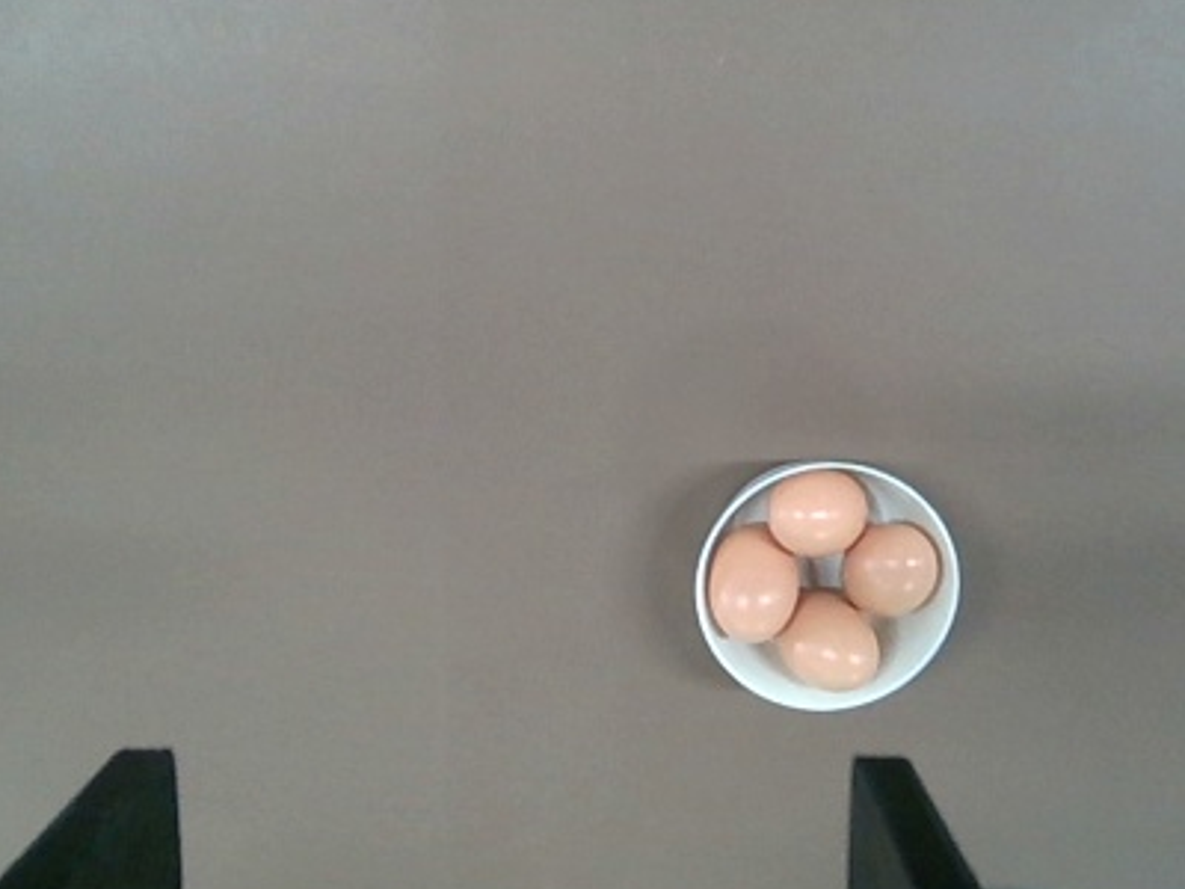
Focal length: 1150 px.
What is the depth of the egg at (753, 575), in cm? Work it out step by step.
Physical size ≈ 5.2 cm
Edges: (753, 525), (753, 641)
Size in pixels = 641 - 525 = 116 px
Depth = focal length × physical size / size in pixels = 1150 × 5.2 / 116 = 51.6 cm
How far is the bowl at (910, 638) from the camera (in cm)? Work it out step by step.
Physical size ≈ 12.1 cm
Edges: (694, 586), (958, 586)
Size in pixels = 958 - 694 = 264 px
Depth = focal length × physical size / size in pixels = 1150 × 12.1 / 264 = 52.7 cm
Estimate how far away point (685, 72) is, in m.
0.52
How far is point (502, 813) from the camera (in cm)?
59.1
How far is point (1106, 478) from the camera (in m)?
0.55
